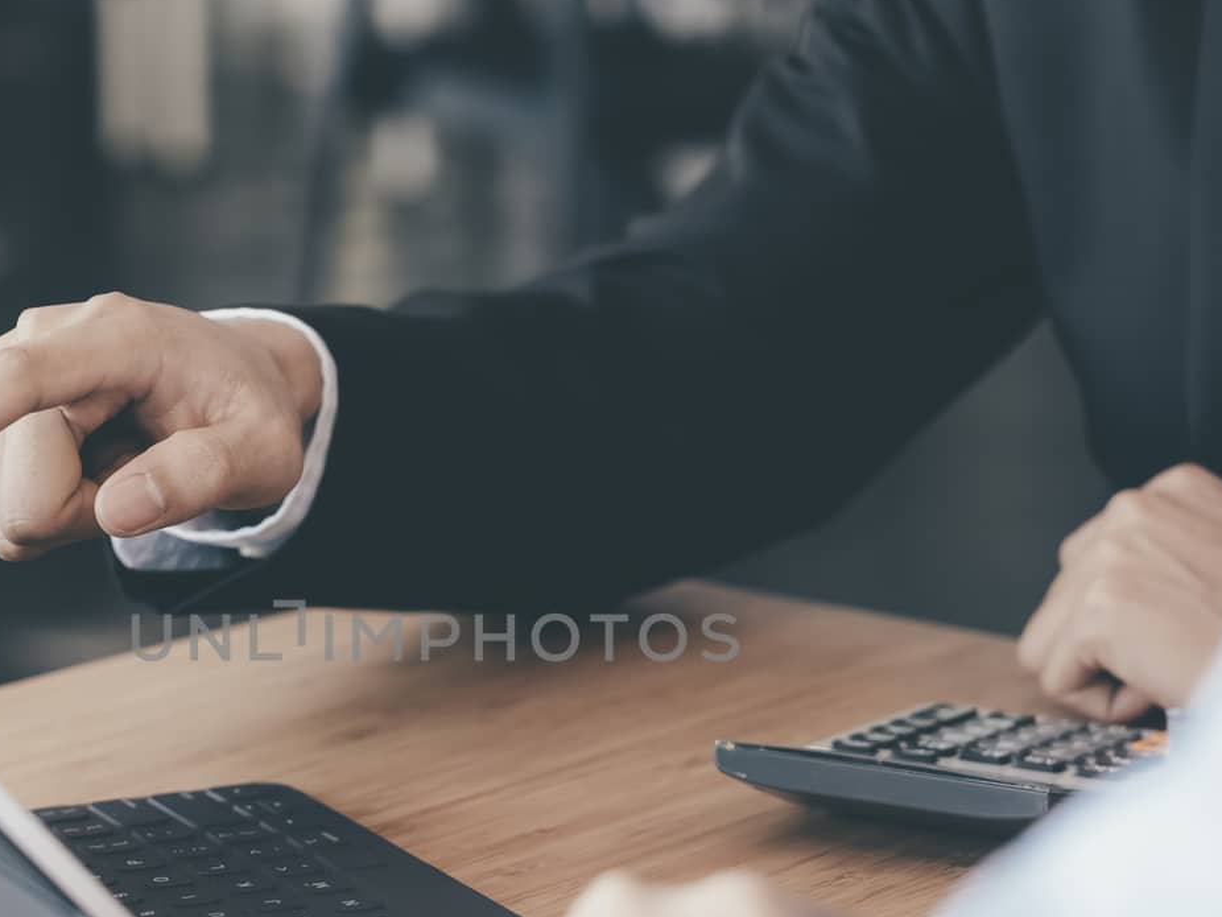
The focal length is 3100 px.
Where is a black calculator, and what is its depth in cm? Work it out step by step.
Location: (948, 764)
Endpoints: (725, 772), (1164, 755)
Size in the image = sqrt((1164 - 725)**2 + (772 - 755)**2) = 439 px
True size ~ 14.8 cm
Depth = focal length * true size / size in the image = 3100 * 14.8 / 439 = 104.5 cm
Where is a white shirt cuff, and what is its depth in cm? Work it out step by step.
Location: (218, 528)
Endpoints: (184, 571), (334, 354)
Size in the image = sqrt((334 - 184)**2 + (571 - 354)**2) = 264 px
True size ~ 10.4 cm
Depth = focal length * true size / size in the image = 3100 * 10.4 / 264 = 122.1 cm
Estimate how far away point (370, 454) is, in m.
1.242
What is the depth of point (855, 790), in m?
1.019
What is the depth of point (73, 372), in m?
1.094
